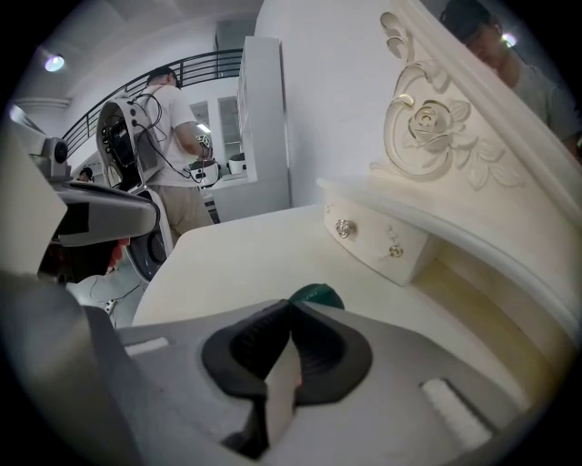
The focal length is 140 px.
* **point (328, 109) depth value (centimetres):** 38.5
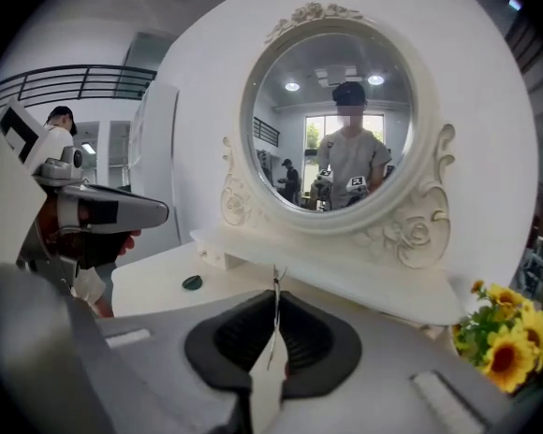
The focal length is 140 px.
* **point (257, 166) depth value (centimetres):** 42.4
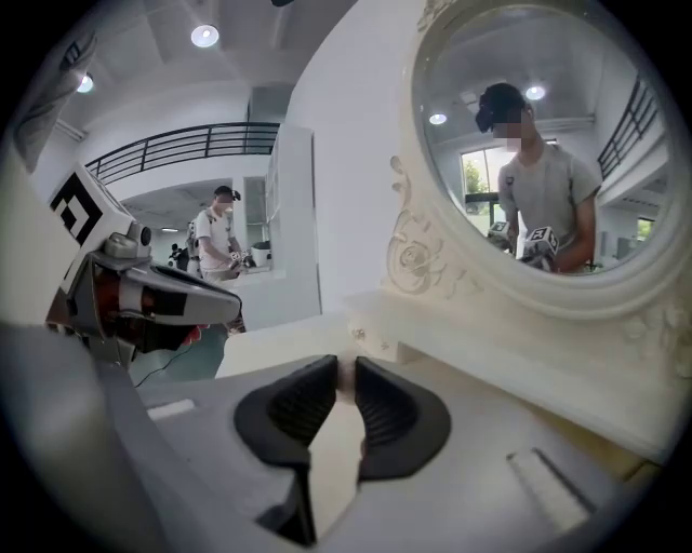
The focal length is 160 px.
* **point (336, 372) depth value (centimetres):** 10.0
